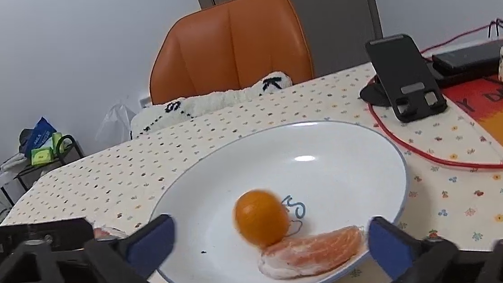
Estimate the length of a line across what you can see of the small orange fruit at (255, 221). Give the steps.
Real size ≈ 3.7 cm
Edges: (239, 233), (282, 203)
Size in pixels = sqrt((282 - 239)^2 + (233 - 203)^2) = 52 px
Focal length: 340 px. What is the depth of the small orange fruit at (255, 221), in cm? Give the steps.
Depth = focal length * real size / size in pixels = 340 * 3.7 / 52 = 24.2 cm
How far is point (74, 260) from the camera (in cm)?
7.5
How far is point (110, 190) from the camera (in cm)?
41.9
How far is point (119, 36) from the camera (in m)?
1.604
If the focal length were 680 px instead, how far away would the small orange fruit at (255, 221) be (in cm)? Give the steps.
Depth = focal length * real size / size in pixels = 680 * 3.7 / 52 = 48.4 cm
